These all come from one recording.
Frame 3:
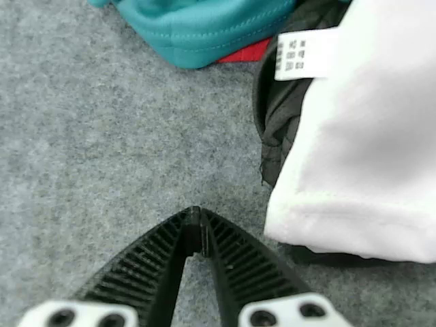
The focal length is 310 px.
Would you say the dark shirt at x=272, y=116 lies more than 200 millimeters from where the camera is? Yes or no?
No.

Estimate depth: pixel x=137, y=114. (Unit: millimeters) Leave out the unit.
139

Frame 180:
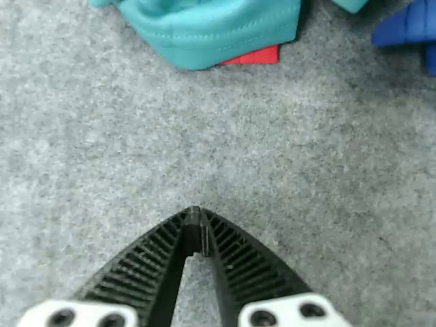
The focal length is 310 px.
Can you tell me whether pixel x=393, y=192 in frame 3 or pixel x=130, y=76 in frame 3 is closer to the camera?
pixel x=393, y=192 in frame 3

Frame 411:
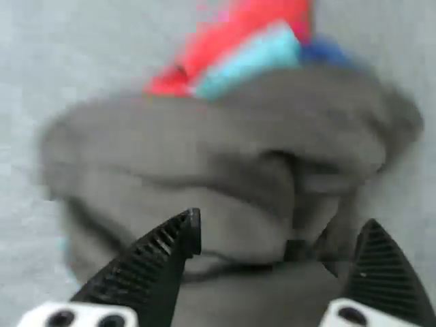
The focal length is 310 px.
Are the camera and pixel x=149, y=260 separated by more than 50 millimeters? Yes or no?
Yes.

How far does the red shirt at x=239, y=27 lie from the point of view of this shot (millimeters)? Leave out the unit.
240

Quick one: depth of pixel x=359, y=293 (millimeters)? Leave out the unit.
81

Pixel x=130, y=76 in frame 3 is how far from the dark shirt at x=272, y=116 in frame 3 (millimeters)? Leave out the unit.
71

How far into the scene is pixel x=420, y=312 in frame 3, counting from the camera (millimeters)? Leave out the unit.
130

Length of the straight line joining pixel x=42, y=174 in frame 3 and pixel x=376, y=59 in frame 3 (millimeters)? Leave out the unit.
134

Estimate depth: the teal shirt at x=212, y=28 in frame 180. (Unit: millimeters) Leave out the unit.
119

